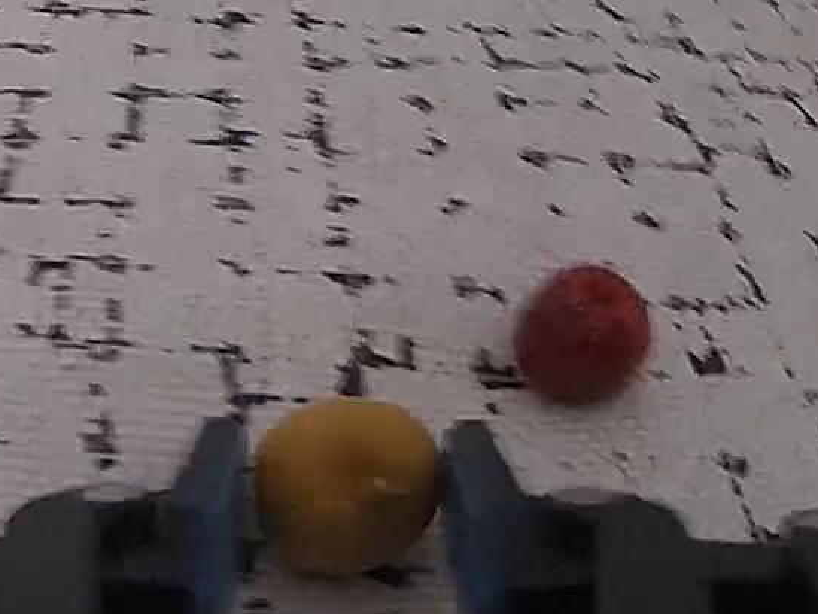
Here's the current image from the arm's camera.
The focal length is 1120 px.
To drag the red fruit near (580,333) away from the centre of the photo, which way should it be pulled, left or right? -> Right.
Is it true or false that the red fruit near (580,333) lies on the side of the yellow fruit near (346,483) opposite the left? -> True.
